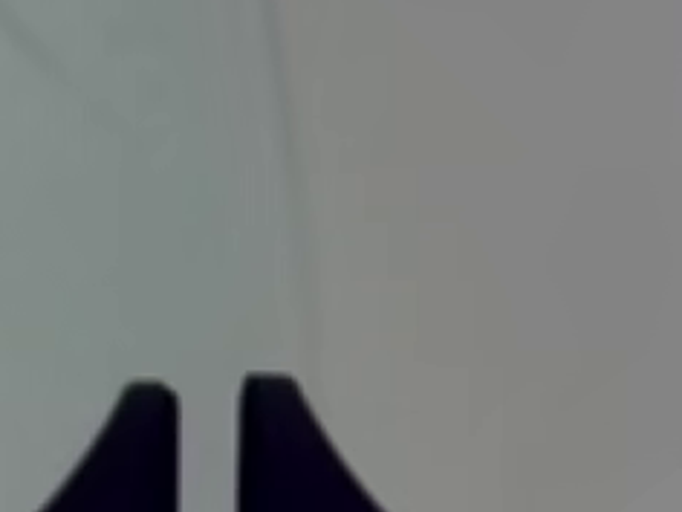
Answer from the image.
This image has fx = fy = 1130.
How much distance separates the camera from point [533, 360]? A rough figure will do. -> 21 inches
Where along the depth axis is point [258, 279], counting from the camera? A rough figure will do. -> 22 inches
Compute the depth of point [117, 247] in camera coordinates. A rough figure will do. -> 20 inches
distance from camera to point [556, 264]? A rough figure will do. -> 20 inches
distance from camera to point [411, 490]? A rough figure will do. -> 22 inches
